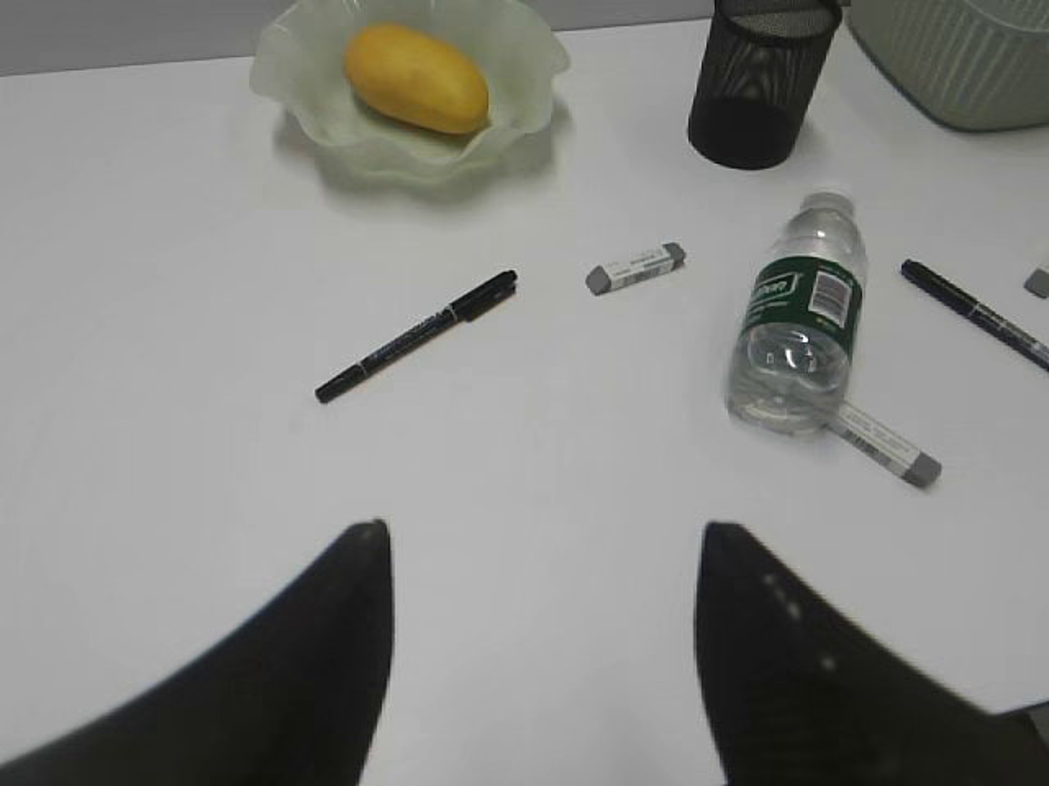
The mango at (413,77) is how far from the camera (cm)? 55.2
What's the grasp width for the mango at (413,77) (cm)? 5.8
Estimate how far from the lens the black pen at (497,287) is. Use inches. 19.2
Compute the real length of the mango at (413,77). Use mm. 110
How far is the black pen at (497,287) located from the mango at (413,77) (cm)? 17.2
